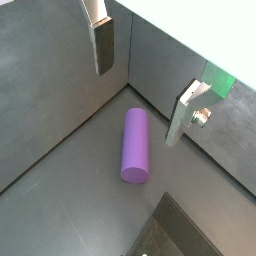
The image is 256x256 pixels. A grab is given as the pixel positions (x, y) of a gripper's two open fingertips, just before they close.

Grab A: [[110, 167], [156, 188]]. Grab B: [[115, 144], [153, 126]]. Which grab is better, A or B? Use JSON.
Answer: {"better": "B", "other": "off_balance"}

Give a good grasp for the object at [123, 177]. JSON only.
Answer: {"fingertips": [[117, 145], [153, 148]]}

